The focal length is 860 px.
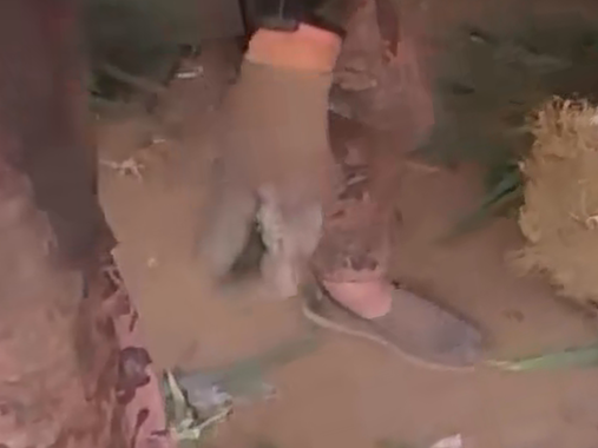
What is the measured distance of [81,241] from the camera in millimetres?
560

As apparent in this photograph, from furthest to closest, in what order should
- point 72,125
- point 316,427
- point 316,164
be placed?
point 316,427
point 72,125
point 316,164

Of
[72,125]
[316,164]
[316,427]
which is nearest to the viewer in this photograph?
[316,164]

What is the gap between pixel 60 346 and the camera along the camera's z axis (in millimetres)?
566

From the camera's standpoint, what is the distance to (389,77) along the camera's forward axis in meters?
0.804

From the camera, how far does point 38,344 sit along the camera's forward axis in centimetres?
55.4

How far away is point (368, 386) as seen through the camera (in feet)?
3.942

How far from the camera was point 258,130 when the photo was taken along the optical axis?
0.490 meters

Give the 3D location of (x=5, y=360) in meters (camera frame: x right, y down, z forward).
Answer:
(-0.163, 0.077, 0.545)

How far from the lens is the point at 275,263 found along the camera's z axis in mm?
493

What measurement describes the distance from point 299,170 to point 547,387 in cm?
73.7

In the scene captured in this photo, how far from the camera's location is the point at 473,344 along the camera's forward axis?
1.262m

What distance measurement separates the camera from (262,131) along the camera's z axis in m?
0.489

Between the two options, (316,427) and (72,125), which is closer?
(72,125)

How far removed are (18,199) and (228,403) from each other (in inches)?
25.73

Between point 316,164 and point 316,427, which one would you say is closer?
point 316,164

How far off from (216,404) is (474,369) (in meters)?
0.335

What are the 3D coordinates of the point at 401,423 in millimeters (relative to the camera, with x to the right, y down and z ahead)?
(134, 258, 1126)

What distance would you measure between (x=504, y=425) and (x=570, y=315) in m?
0.205

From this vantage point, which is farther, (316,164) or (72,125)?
(72,125)

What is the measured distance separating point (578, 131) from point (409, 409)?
0.448 m

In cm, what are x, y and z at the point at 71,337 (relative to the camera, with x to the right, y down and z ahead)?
(-13.4, 6.9, 57.2)

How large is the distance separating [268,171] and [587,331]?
0.794 meters
